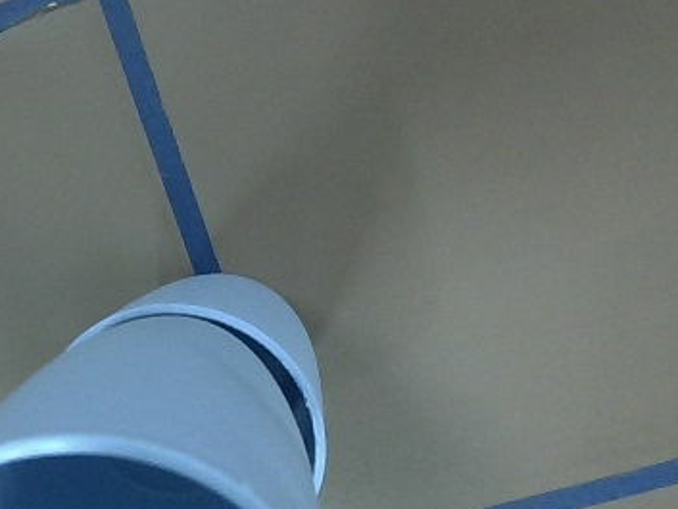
<question>Taking depth into account, what's the distance between the surface at (219, 260) and the surface at (196, 8)?</question>
<answer>9.0 cm</answer>
<question>how far apart the surface at (427, 14) and the surface at (14, 252)</question>
<answer>17.4 cm</answer>
<question>Camera distance of the surface at (427, 14)?</question>
<answer>31.2 cm</answer>
<question>In this picture, how far from the camera is the surface at (219, 260)?</question>
<answer>32.9 cm</answer>
